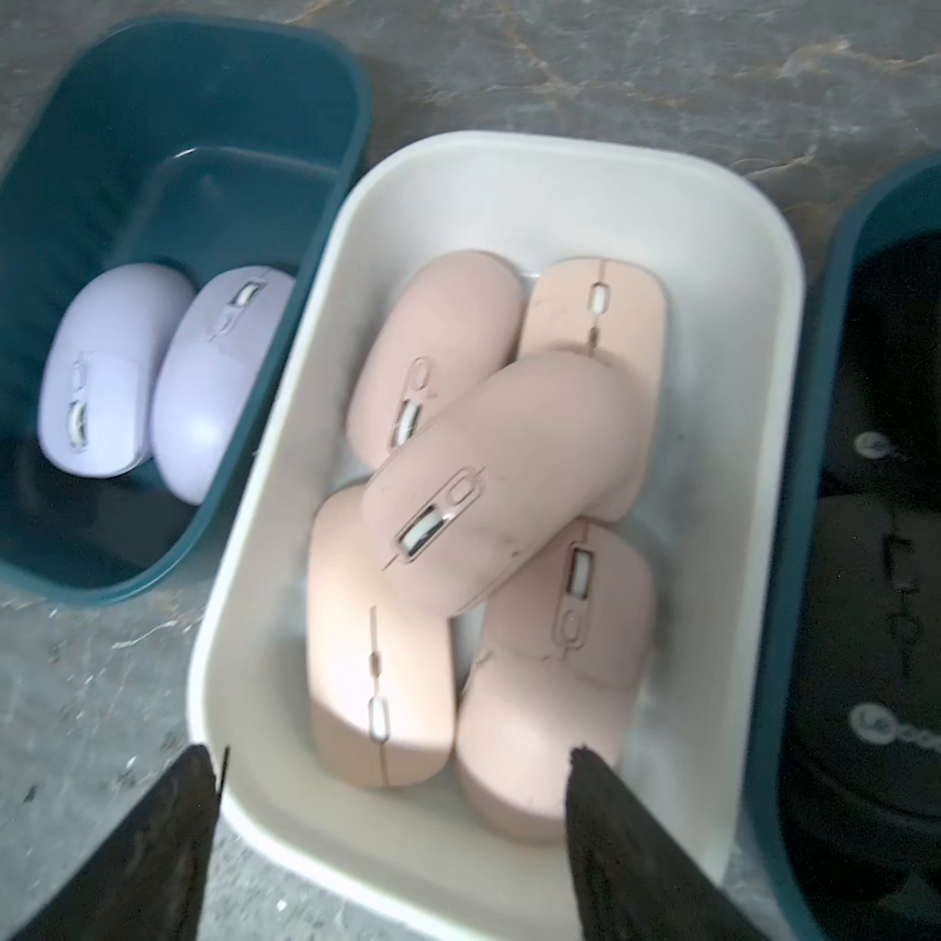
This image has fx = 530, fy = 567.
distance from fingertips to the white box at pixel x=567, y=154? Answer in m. 0.20 m
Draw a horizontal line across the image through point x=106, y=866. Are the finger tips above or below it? above
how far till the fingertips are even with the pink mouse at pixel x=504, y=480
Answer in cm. 9 cm
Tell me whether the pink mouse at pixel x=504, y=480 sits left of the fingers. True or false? false
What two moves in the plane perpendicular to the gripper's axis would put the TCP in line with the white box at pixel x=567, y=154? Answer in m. right: 0.06 m and up: 0.10 m
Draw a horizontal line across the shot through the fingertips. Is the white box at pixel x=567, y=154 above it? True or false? true
